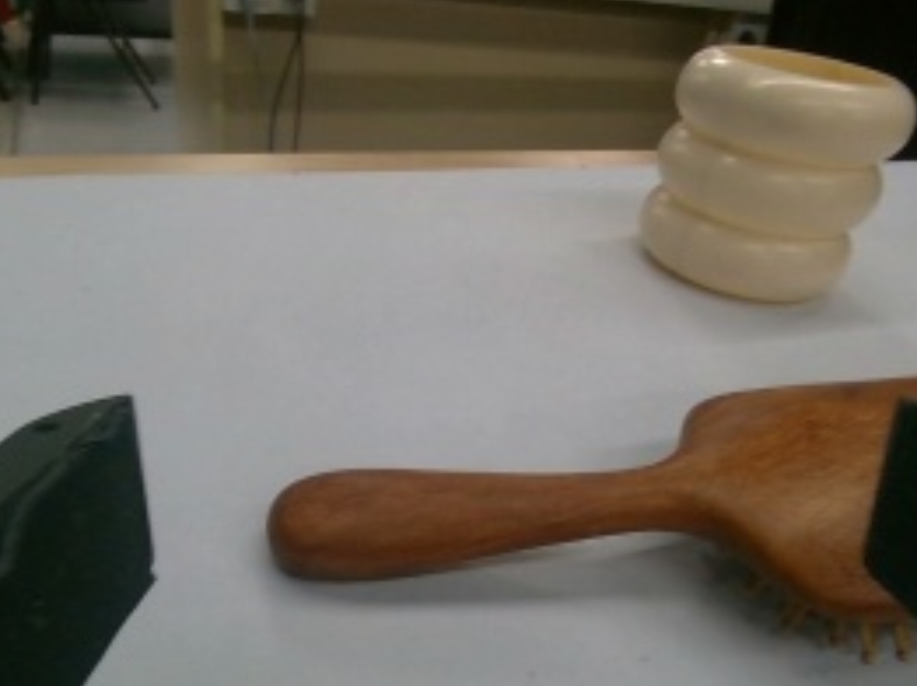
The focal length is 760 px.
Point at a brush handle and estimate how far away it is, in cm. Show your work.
Pixel: (362, 526)
Endpoints: (270, 527), (697, 513)
Apparent size = √((697 - 270)² + (527 - 513)²) = 427 px
Actual size ≈ 10.4 cm
Distance from the camera = focal length × actual size / apparent size = 760 × 10.4 / 427 = 18.5 cm
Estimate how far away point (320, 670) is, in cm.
16.9
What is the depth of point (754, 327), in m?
0.342
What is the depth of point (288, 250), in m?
0.350
